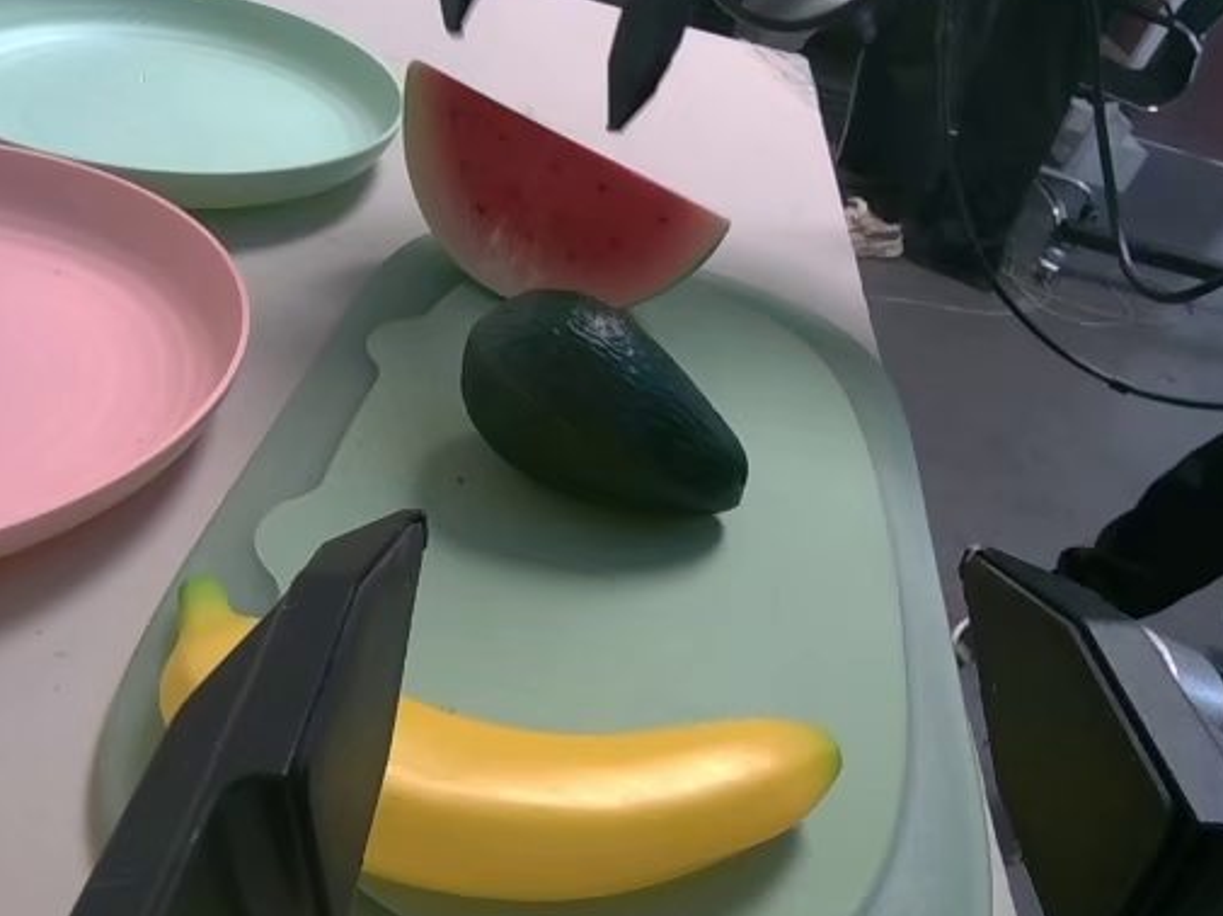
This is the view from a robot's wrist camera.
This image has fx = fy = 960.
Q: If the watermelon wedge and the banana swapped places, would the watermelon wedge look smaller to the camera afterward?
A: no
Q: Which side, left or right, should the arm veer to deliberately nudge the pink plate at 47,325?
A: left
